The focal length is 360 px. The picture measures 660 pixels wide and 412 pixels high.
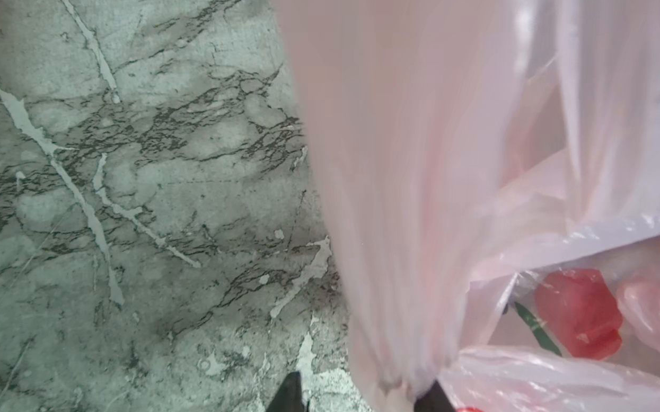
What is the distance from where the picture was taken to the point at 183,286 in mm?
190

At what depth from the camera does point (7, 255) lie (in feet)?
0.619

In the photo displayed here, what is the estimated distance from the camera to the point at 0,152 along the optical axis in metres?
0.196

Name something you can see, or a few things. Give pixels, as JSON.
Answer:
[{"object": "bag", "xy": [439, 83]}]

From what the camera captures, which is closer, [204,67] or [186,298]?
[186,298]

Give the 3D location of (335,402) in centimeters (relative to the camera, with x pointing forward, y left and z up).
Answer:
(18.5, -0.4, -9.3)

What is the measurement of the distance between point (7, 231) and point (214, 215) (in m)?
0.100

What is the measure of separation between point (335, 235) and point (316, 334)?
0.049m

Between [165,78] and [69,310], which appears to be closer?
[69,310]

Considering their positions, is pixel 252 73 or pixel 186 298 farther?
pixel 252 73

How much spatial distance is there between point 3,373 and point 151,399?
0.224ft

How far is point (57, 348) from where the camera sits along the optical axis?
0.601 ft

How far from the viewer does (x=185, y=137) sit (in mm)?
203

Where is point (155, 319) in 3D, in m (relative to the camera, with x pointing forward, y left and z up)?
(0.187, 0.087, -0.053)

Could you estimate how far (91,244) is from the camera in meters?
0.192

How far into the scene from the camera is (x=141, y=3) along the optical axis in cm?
21.4

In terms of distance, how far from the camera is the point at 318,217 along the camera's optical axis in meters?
0.199

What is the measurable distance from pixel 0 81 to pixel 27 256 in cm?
9.2
